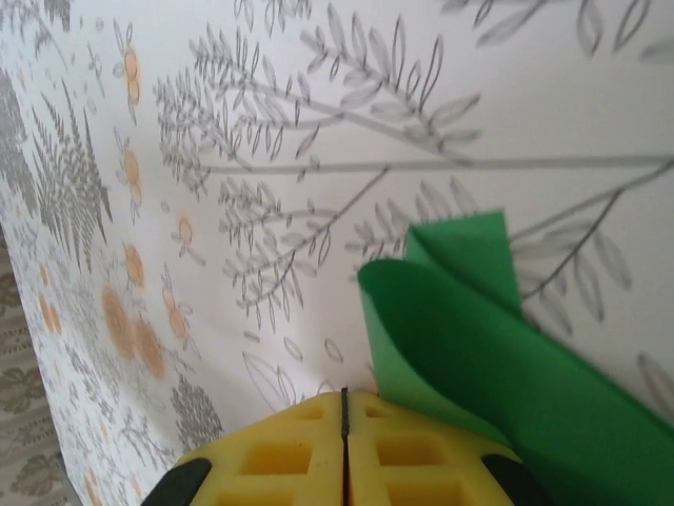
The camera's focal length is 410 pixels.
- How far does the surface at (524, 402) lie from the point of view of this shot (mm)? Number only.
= 64
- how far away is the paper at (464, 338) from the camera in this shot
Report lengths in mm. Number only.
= 69
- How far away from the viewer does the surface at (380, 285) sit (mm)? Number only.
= 78
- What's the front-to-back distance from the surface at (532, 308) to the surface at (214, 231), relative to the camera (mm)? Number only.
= 61
